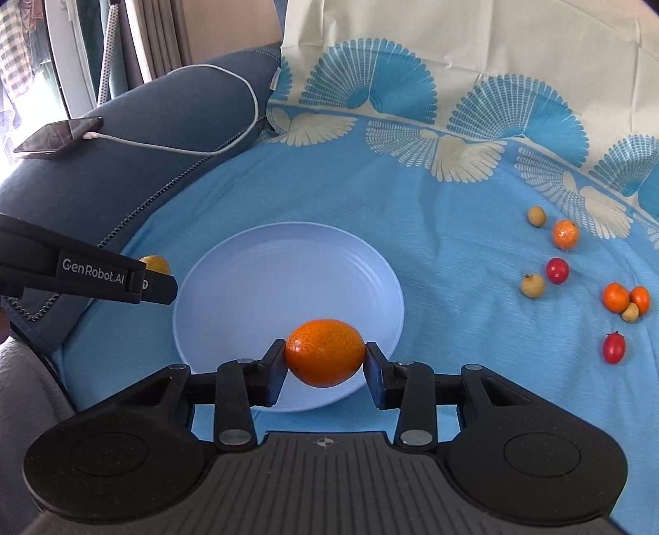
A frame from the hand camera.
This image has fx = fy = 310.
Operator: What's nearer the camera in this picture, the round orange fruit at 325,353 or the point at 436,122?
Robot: the round orange fruit at 325,353
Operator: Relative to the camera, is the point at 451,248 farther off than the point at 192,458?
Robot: yes
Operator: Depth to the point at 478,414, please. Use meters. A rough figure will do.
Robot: about 0.06 m
